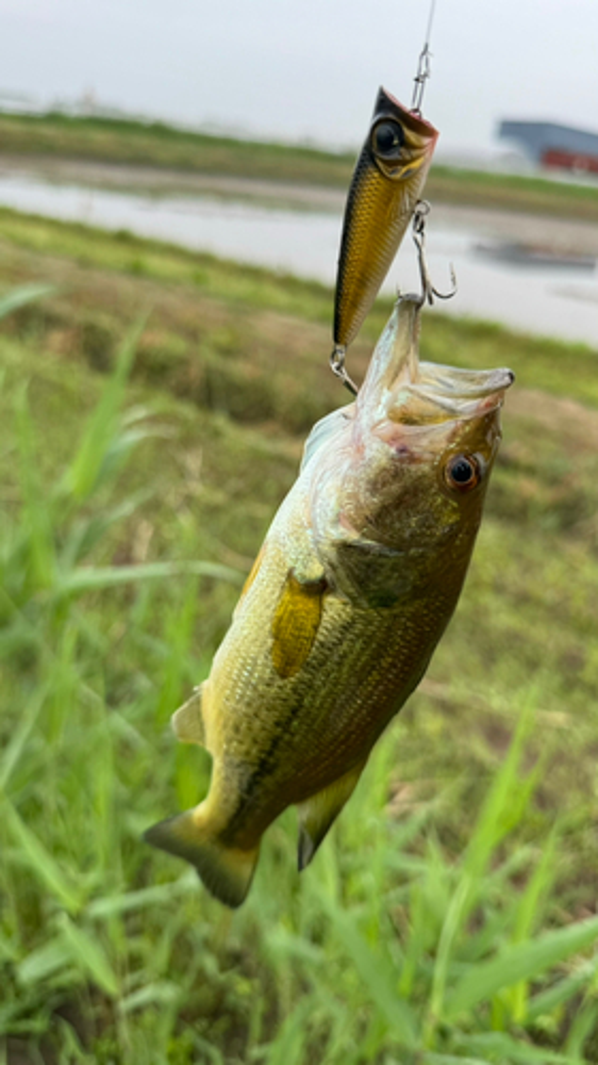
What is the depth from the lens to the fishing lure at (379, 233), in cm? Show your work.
Edge pixels: (409, 109), (338, 345)
Actual size across the line of sight ≈ 5.8 cm
Size in pixels = √((409 - 338)² + (345 - 109)²) = 246 px
Focal length ≈ 750 px
Distance = focal length × actual size / size in pixels = 750 × 5.8 / 246 = 17.7 cm
